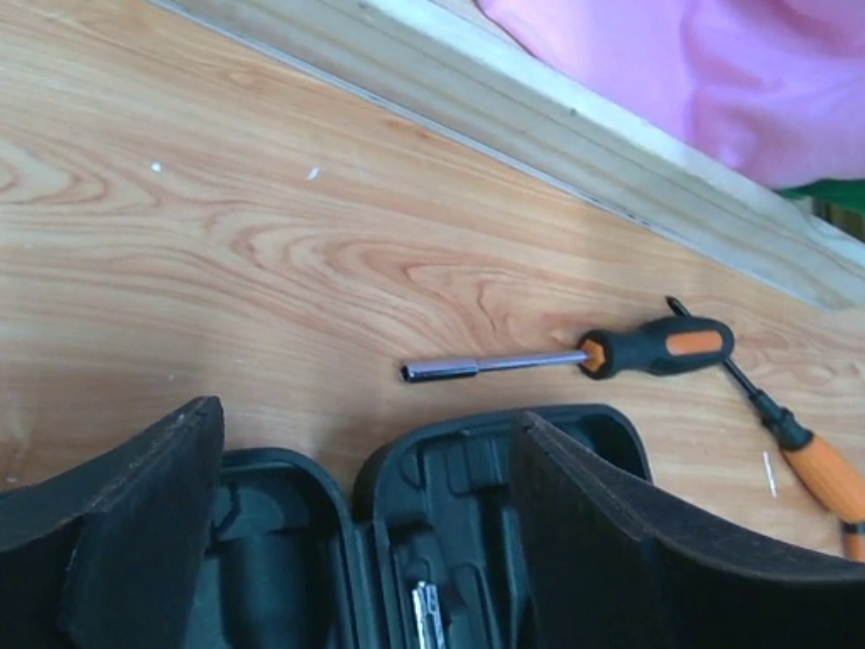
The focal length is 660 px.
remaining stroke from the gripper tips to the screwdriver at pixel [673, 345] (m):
0.13
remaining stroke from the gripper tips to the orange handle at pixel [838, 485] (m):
0.10
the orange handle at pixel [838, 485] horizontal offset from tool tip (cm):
right by 27
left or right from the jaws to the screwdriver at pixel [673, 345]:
right
